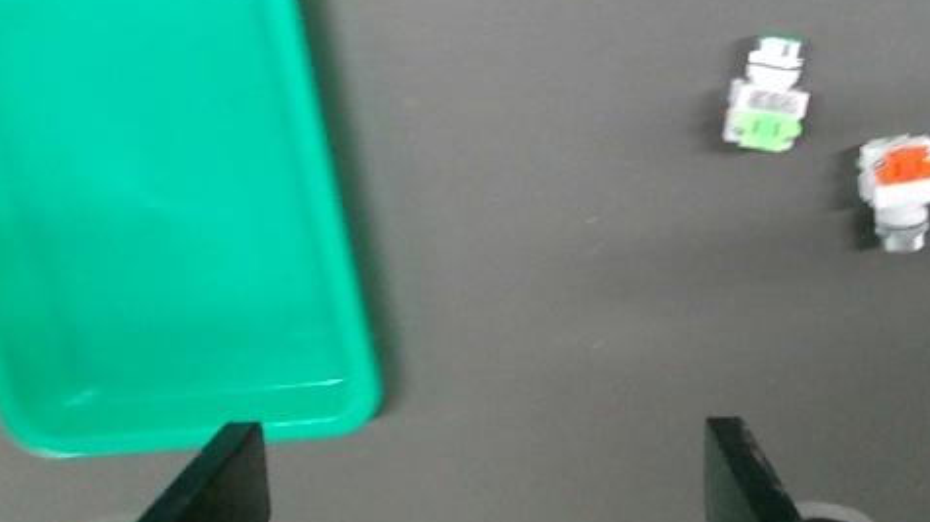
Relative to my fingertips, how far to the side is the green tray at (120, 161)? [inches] Probably 10.1 inches to the left.
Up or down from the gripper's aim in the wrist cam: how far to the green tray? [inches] I'd say 1.9 inches up.
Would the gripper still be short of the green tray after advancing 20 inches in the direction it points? no
